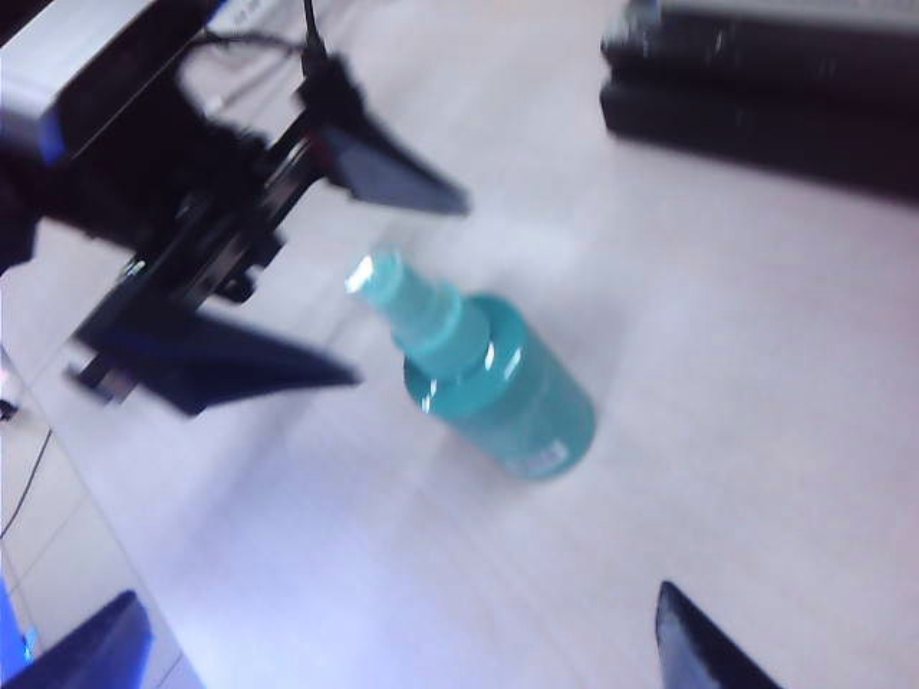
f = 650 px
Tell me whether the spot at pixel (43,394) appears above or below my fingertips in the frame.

In the frame, the spot at pixel (43,394) is above the fingertips.

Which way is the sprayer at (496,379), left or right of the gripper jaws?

Right for the sprayer at (496,379).

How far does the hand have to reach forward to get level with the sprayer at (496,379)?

About 10.8 centimeters.

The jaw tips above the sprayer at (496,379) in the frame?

No.

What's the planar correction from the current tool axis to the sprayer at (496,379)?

Move 1.6 centimeters to the right and 3.6 centimeters down.

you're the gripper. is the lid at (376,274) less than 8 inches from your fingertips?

Yes.

